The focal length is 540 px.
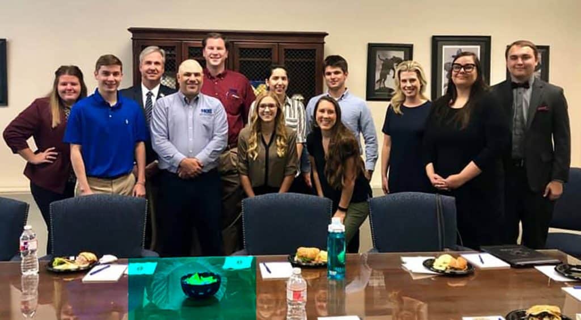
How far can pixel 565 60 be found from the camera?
5.50 metres

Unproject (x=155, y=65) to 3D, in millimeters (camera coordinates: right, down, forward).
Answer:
(-877, -613, 3521)

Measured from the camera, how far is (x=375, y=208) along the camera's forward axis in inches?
103

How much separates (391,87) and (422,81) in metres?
1.79

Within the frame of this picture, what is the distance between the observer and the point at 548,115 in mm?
3229

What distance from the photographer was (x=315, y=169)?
3.44 meters

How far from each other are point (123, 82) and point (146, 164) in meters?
1.70

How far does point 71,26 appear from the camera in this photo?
16.2 feet

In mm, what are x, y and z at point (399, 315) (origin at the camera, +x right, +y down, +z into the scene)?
(311, 444, 1556)

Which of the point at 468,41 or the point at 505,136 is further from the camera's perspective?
the point at 468,41

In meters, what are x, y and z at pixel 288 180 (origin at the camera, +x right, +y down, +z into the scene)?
(-0.01, 0.13, 3.49)

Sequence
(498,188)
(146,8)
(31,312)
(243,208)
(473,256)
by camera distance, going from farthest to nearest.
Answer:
(146,8)
(498,188)
(243,208)
(473,256)
(31,312)

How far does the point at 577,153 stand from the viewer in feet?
18.6

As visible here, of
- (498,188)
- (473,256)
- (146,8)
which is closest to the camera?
(473,256)

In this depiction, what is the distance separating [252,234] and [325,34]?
2679 millimetres

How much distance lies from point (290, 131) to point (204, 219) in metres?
0.77

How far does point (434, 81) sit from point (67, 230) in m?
3.94

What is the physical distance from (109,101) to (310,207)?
1.39 m

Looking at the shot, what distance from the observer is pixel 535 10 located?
5.45 meters

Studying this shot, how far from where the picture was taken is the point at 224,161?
364 cm

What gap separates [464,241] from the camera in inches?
120

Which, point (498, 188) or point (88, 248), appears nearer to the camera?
point (88, 248)
